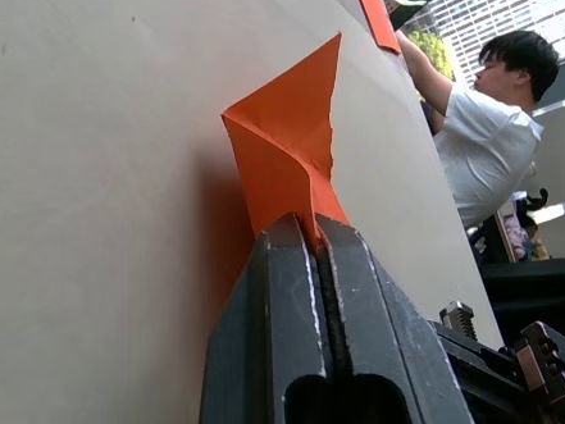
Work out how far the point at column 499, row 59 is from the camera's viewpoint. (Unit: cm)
approx. 117.0 cm

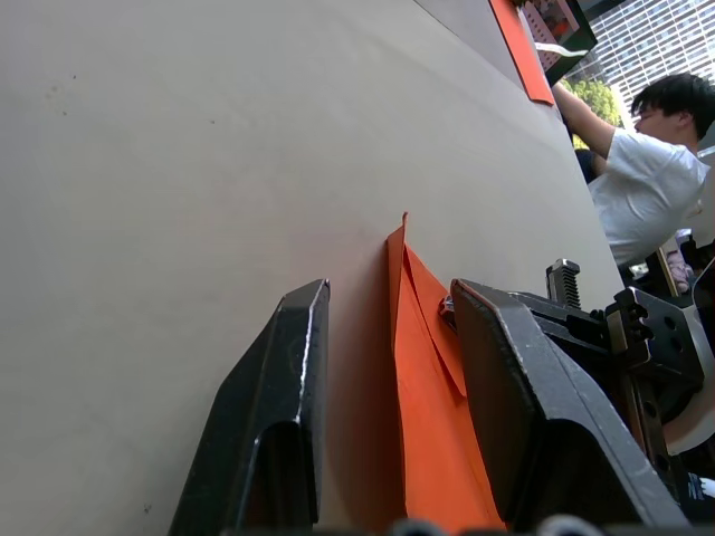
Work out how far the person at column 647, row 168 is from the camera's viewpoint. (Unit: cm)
approx. 101.3 cm

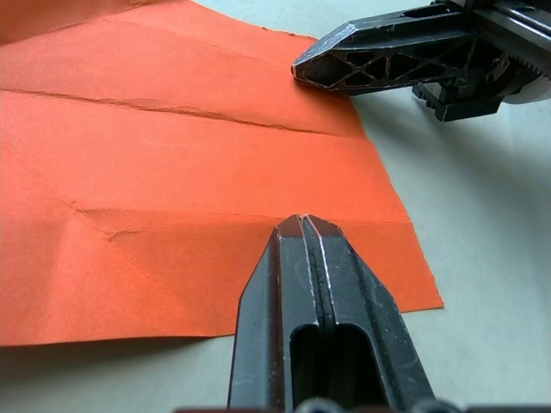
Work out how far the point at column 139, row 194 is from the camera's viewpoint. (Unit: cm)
approx. 9.2 cm

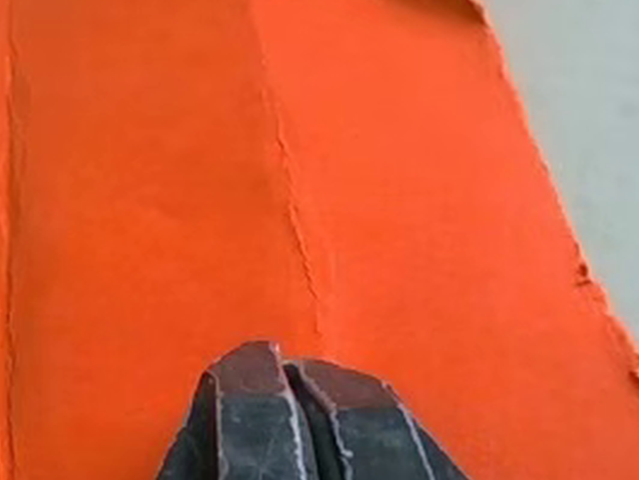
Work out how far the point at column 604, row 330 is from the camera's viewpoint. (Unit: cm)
approx. 11.5 cm

